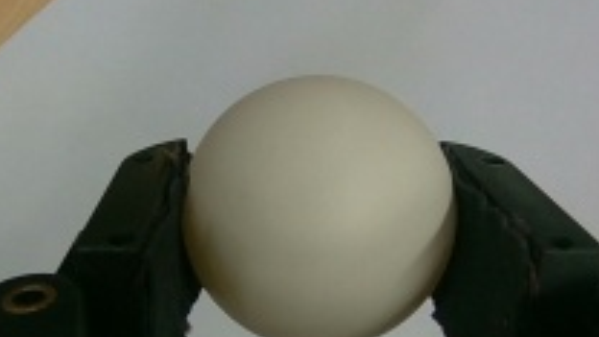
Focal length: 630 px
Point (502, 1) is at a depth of 351 millimeters.
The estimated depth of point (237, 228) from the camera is 86 millimeters.
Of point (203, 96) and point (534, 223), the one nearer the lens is point (534, 223).
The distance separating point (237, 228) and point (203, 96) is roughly 246 millimeters.
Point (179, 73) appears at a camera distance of 326 millimeters.
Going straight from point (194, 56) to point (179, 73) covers 12 millimeters.
